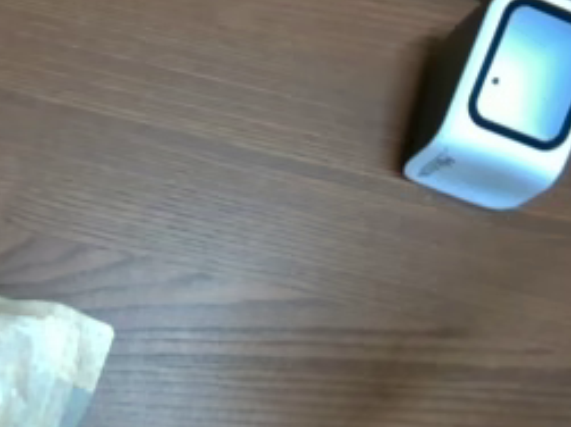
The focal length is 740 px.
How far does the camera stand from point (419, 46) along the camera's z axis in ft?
1.927

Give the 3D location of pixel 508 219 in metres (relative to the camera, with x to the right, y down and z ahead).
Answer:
(0.159, 0.006, 0.579)

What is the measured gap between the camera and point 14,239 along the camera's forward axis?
17.68 inches

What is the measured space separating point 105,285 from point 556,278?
0.331 metres

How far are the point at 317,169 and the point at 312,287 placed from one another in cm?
8.4

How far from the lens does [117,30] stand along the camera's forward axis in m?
0.507

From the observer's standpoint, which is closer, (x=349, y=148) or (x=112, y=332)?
(x=112, y=332)

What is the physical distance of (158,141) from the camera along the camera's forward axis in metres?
0.498

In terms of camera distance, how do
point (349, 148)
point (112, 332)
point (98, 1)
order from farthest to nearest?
point (349, 148), point (98, 1), point (112, 332)

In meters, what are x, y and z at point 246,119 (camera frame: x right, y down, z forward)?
(-0.029, -0.065, 0.525)

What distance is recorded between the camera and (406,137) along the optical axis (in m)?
0.565

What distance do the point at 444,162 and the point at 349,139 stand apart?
68 millimetres

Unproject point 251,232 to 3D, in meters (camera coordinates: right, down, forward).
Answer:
(-0.025, 0.013, 0.507)

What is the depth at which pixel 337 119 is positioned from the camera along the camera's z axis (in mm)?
550

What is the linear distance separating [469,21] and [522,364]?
240 mm

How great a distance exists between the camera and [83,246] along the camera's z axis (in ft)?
1.521

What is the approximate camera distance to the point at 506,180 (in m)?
0.530

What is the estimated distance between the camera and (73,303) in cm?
45.3

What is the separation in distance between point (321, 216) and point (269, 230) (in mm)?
40

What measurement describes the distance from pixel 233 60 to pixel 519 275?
25.9 cm

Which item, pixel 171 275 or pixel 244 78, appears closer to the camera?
pixel 171 275

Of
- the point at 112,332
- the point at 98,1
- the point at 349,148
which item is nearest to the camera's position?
the point at 112,332

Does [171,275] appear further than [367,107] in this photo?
No
